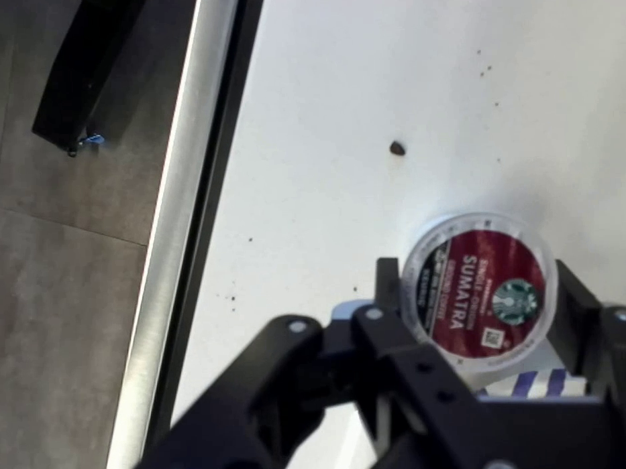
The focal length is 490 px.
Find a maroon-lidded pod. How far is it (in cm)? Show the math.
Position in the image: (479, 276)
Endpoints: (422, 237), (540, 342)
Span in the image = sqrt((540 - 422)**2 + (342 - 237)**2) = 158 px
Real span ~ 5.0 cm
Distance from the camera = focal length * real span / span in the image = 490 * 5.0 / 158 = 15.5 cm
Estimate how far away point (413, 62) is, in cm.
17.8
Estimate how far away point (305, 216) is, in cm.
19.0
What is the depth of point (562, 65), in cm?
17.9
